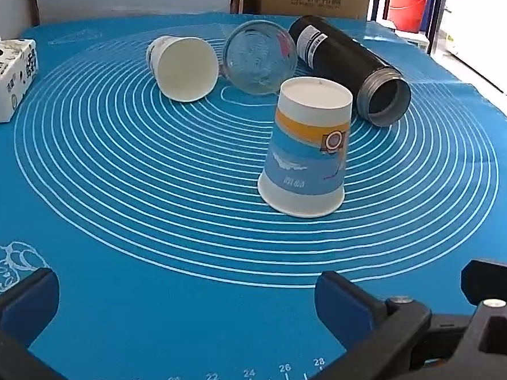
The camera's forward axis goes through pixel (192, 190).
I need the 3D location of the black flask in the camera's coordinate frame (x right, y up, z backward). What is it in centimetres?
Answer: (16.8, 11.1, -41.3)
